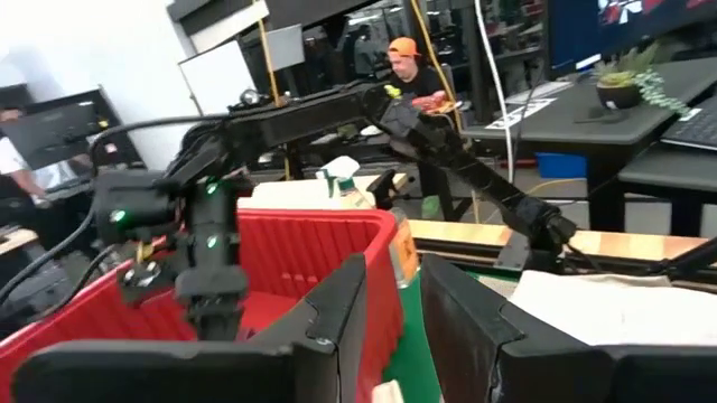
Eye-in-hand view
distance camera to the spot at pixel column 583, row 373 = 4.3 cm
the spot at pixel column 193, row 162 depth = 35.4 cm
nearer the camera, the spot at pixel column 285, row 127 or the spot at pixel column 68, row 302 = the spot at pixel column 285, row 127
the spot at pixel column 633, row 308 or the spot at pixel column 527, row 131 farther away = the spot at pixel column 527, row 131
